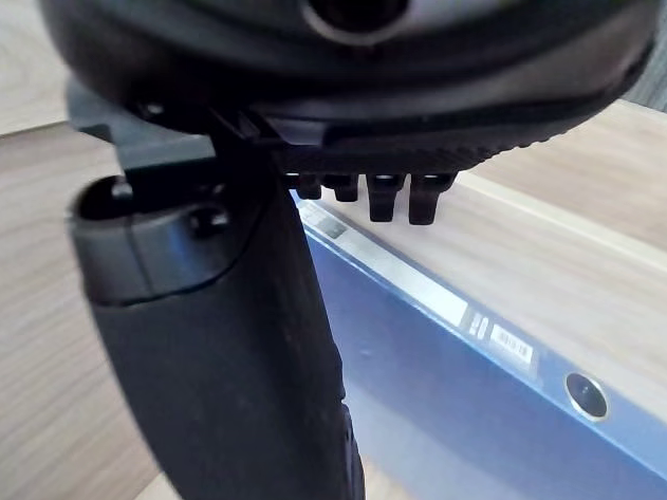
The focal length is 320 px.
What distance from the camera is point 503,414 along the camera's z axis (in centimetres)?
15.9

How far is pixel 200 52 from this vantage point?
4.4cm

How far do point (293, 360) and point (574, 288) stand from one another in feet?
0.536

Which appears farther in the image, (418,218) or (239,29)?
(418,218)

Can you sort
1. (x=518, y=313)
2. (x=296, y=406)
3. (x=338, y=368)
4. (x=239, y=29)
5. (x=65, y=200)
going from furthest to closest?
(x=518, y=313), (x=65, y=200), (x=338, y=368), (x=296, y=406), (x=239, y=29)

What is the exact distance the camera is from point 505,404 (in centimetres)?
15.1

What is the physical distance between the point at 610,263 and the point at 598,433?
77 mm

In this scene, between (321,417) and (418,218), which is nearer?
(321,417)

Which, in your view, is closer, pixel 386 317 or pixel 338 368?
pixel 338 368

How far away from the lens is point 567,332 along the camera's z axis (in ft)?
0.532

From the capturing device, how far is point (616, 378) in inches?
6.11

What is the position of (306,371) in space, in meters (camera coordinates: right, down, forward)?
(-0.005, 0.024, 0.063)

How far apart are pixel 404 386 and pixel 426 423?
0.118ft

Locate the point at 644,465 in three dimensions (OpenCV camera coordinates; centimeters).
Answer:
(13.1, 9.1, 12.6)

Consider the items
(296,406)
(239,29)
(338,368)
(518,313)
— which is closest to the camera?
(239,29)

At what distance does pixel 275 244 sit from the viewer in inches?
2.27

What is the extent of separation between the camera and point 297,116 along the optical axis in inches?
2.17

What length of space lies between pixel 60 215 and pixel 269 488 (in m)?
0.143

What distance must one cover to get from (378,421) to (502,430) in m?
0.104

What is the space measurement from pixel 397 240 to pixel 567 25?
135 millimetres

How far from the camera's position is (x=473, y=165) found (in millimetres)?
80

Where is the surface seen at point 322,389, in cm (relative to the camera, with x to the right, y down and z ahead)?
(-0.2, 3.1, 7.0)

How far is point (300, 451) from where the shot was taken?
0.062 m
